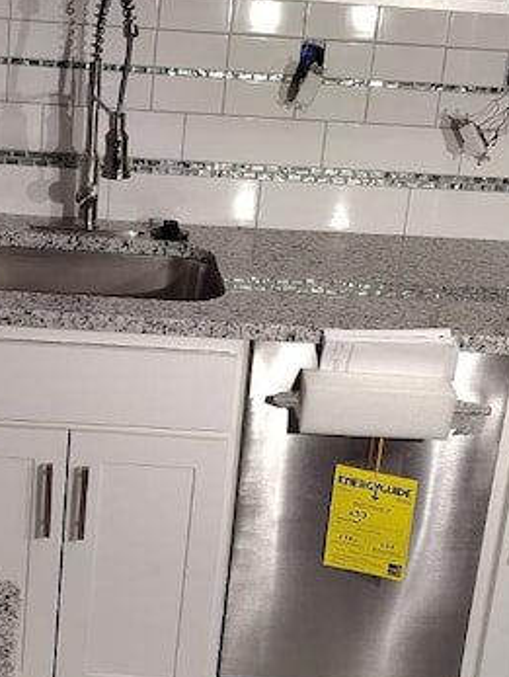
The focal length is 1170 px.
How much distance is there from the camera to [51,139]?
2.55 meters

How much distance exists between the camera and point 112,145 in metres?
2.44

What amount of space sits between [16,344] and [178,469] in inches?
15.2

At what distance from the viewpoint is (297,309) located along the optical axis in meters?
2.19

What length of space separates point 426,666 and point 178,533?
0.58 metres

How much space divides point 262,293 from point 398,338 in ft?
0.97

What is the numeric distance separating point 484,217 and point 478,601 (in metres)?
0.89

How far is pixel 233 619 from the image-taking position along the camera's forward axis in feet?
7.56

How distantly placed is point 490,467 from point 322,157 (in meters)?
0.80

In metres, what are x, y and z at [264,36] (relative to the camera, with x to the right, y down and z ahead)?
(0.02, -0.66, 2.54)

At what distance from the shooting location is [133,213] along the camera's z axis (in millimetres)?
2603

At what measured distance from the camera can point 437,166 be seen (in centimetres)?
270

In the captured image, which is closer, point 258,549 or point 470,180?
point 258,549

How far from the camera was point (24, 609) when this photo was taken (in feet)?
7.35

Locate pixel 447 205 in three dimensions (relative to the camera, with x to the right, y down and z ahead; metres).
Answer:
(0.44, -0.31, 2.74)

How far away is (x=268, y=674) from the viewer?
92.9 inches

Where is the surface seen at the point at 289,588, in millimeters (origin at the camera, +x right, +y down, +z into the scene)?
(64, 479, 2292)

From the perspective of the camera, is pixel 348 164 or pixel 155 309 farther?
pixel 348 164

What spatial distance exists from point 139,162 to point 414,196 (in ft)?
2.09

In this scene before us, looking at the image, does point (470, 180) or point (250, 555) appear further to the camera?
point (470, 180)

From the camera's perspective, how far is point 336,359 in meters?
2.11
